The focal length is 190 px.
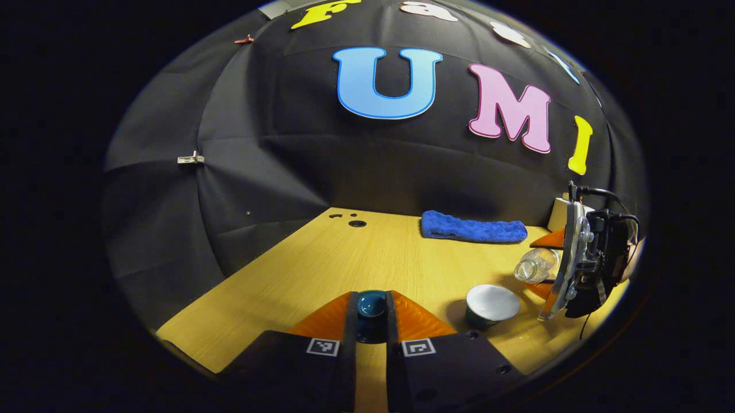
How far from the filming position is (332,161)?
57.0cm

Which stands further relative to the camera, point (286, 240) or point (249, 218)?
point (249, 218)

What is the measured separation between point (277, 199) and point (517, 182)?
87.3 centimetres

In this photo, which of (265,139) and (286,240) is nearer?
(286,240)

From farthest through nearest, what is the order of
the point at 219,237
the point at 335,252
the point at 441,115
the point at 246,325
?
the point at 219,237
the point at 441,115
the point at 335,252
the point at 246,325

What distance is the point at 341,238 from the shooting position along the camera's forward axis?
45.4 centimetres

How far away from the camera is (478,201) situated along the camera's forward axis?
54.4 centimetres

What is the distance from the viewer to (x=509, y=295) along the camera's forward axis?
0.16m

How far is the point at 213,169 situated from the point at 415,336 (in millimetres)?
722

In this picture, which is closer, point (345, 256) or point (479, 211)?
point (345, 256)

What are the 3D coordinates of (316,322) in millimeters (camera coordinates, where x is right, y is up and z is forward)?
(-30, -76, 91)

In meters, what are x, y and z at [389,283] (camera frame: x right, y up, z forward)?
(0.039, -0.134, 0.285)

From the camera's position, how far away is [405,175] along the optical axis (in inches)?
21.94

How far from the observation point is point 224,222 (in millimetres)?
515

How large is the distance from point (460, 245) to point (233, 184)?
0.75 metres

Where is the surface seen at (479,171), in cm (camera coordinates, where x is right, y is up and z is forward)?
(36.2, 15.0, 49.5)

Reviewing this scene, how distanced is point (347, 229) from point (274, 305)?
0.33 metres

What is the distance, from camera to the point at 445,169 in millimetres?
518

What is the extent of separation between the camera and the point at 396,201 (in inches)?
24.02

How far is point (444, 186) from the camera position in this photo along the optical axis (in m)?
0.55

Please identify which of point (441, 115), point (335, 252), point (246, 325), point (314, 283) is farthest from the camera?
point (441, 115)

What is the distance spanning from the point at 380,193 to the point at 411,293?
412 mm

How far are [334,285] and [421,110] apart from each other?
53.9cm
